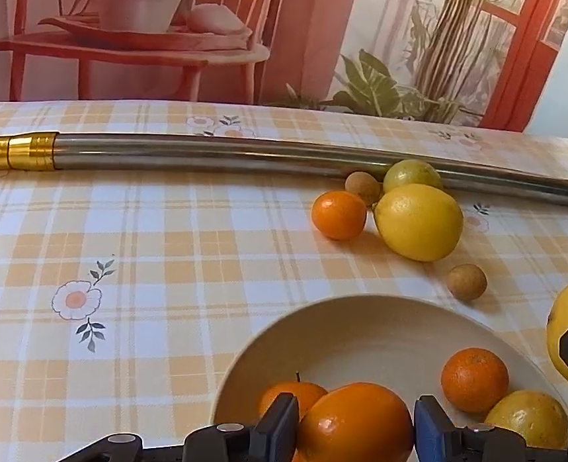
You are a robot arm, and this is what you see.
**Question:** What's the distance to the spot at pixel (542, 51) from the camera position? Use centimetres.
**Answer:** 75.8

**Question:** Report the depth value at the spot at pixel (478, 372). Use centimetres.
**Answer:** 23.8

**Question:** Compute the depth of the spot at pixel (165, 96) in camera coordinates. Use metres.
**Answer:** 0.788

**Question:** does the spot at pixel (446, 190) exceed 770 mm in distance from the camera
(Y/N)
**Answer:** N

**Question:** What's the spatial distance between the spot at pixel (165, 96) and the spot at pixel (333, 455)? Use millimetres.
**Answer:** 749

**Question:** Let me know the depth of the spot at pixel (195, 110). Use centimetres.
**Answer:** 48.7

